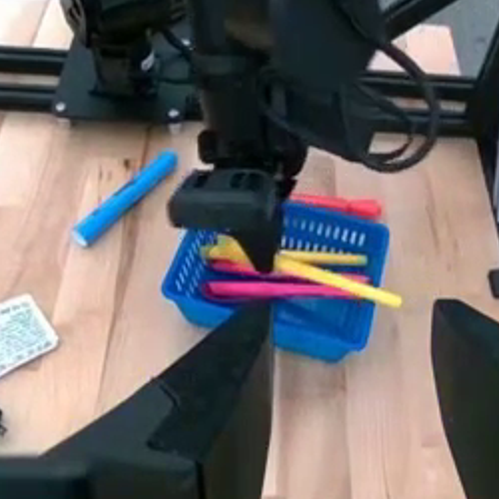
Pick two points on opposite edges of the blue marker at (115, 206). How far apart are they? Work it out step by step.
Actual span: about 12.1 cm
Opposite edges: (77, 241), (175, 152)
Apparent span = sqrt((175 - 77)^2 + (241 - 152)^2) = 132 px
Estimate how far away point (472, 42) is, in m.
2.123
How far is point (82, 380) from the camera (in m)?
0.478
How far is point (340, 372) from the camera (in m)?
0.502
